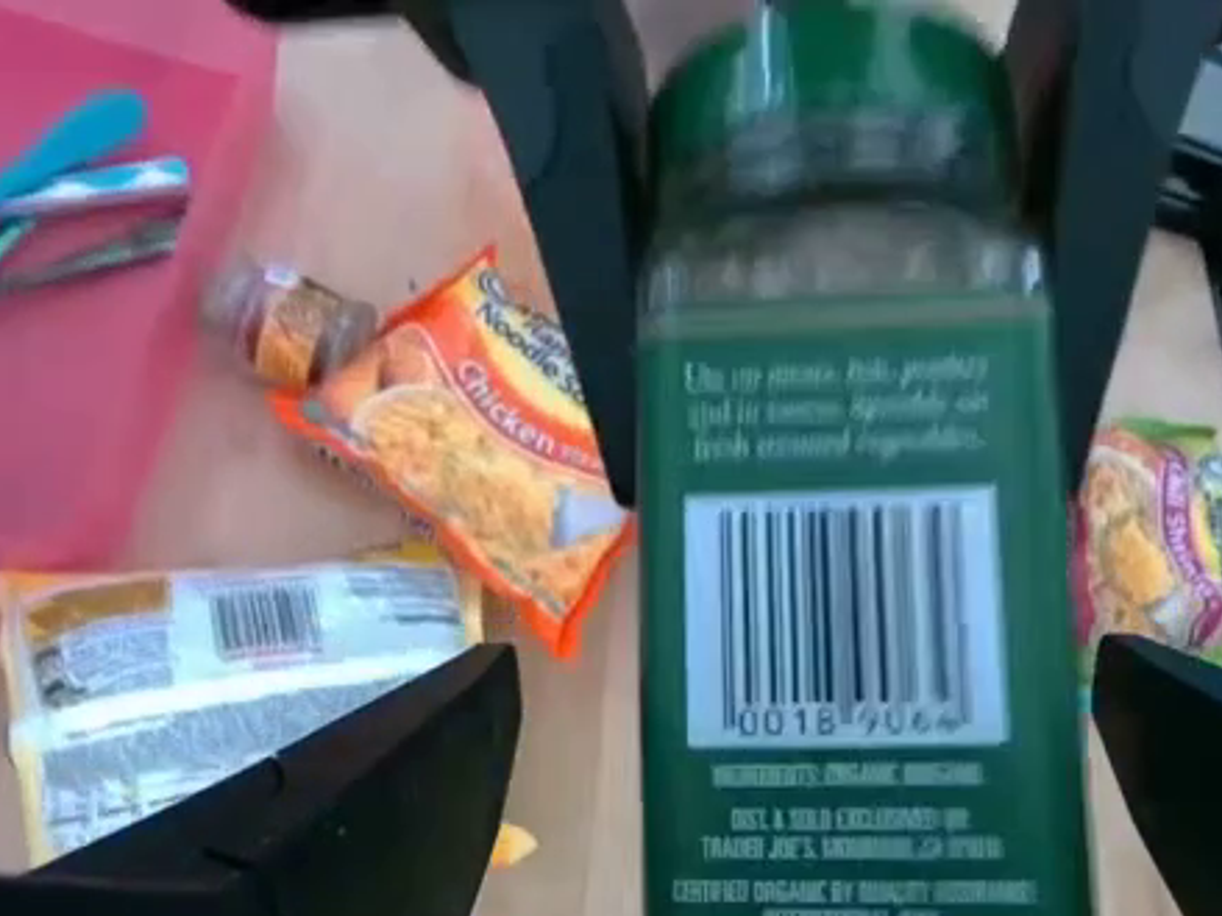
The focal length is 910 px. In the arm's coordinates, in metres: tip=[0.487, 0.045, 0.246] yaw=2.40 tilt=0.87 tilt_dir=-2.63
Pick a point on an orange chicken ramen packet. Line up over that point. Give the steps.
Orange chicken ramen packet: pixel (446, 413)
Going straight down, the gripper lands at: (800, 668)
Offset right in the image ≈ -0.044 m
Offset up in the image ≈ 0.148 m
Image right, in the arm's axes = (cos(yaw), sin(yaw)) = (cos(2.40), sin(2.40)) = (-0.737, 0.675)
Image up, in the arm's axes = (-sin(yaw), cos(yaw)) = (-0.675, -0.737)
Move = offset right × image right + offset up × image up = -0.044 × (-0.737, 0.675) + 0.148 × (-0.675, -0.737) = (-0.067, -0.139) m
Target = tip + move = (0.487, 0.045) + (-0.067, -0.139) = (0.420, -0.094) m
Distance to move = √((-0.067)² + (-0.139)²) = 0.154 m
Already lined up (within 0.02 m)? 0.154 ≥ 0.02, so no
